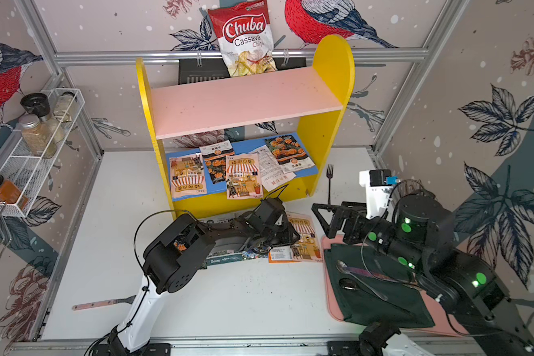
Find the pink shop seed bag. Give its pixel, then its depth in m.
(244, 181), 0.941 m
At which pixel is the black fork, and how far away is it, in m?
(330, 168), 1.157 m
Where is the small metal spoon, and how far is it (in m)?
(345, 271), 0.883 m
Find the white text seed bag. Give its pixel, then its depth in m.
(273, 177), 0.947 m
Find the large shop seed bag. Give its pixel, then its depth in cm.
(188, 171), 96.3 cm
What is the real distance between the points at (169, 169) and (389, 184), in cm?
66.1
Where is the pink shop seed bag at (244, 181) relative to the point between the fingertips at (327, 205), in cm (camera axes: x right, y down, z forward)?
-16.0, -4.3, 30.3
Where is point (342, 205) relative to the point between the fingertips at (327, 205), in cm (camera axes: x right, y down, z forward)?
4.2, 0.2, 2.1
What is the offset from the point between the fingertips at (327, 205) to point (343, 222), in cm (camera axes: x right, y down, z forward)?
-0.2, 2.3, -8.8
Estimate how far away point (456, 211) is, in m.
0.869
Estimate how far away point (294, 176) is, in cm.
94.8
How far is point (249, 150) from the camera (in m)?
1.020
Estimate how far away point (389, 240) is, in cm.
51.0
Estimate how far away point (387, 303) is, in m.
0.830
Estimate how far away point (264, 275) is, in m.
0.896
